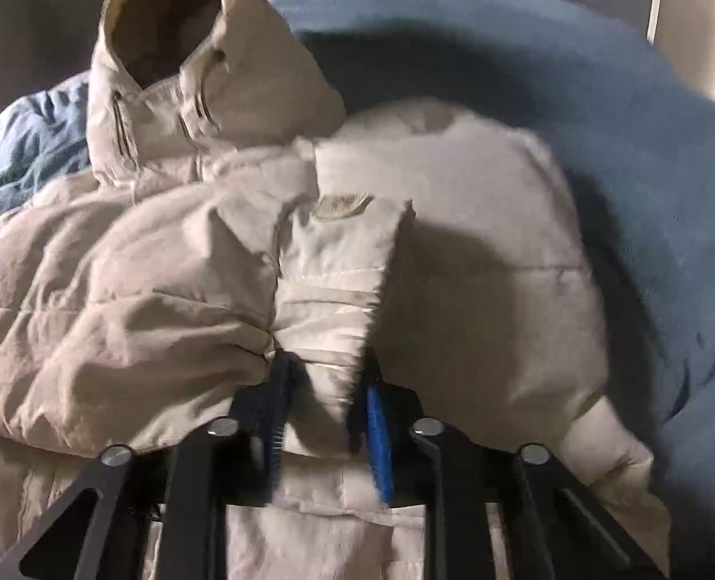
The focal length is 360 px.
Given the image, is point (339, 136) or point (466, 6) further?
point (466, 6)

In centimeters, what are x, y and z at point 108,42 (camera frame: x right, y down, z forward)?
(-22.6, -22.9, 20.8)

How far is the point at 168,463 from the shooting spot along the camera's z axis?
68 mm

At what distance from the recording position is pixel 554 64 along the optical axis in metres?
0.236

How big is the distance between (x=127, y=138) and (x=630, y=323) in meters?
0.385

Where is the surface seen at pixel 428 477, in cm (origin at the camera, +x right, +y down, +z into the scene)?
(1.7, 4.2, 7.2)

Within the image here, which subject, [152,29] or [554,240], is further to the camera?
[152,29]

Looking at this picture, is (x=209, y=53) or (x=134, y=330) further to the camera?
(x=209, y=53)

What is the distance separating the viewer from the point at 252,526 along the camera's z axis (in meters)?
0.117

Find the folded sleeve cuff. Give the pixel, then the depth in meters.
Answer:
(327, 313), 0.118 meters

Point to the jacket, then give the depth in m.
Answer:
(125, 313), 0.115 m

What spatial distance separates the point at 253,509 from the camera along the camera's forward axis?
12.2 centimetres

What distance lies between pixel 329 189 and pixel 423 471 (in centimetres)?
14.3

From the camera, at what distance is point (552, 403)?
0.390 feet

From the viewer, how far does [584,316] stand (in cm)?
13.2

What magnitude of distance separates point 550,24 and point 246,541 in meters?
0.602

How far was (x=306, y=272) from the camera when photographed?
0.128m

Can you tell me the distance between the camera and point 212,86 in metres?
0.200

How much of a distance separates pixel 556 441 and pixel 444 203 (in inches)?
4.63
